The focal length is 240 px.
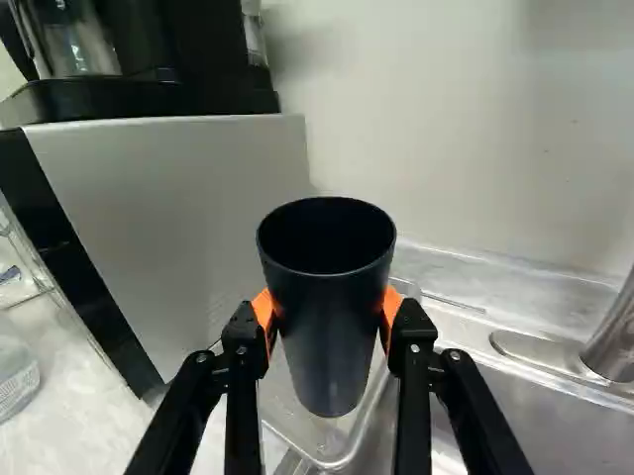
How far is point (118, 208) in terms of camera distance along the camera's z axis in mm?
215

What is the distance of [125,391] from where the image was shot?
1.022ft

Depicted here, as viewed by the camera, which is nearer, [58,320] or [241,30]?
[241,30]

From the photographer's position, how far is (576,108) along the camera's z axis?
28.8cm

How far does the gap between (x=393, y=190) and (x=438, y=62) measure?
0.201 m

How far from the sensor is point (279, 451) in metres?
0.248

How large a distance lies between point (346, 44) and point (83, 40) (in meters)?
0.374

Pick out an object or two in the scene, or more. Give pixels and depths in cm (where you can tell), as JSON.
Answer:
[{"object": "black cup", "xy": [332, 341]}, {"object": "clear tray", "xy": [340, 457]}, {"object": "microwave", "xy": [198, 208], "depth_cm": 28.2}]

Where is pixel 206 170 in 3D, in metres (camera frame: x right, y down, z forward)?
(-0.142, -0.091, 0.281)

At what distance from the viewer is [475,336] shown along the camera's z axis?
366 mm

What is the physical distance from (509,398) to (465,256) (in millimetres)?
217

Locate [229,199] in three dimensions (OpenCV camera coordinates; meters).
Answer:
(-0.129, -0.064, 0.318)

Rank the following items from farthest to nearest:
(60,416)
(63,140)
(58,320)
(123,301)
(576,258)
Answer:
(58,320), (576,258), (60,416), (123,301), (63,140)

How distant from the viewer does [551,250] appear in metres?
0.365

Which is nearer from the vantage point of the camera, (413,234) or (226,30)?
(226,30)

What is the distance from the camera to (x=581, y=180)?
12.34 inches

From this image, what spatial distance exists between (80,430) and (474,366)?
427mm

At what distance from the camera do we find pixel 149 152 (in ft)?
0.747
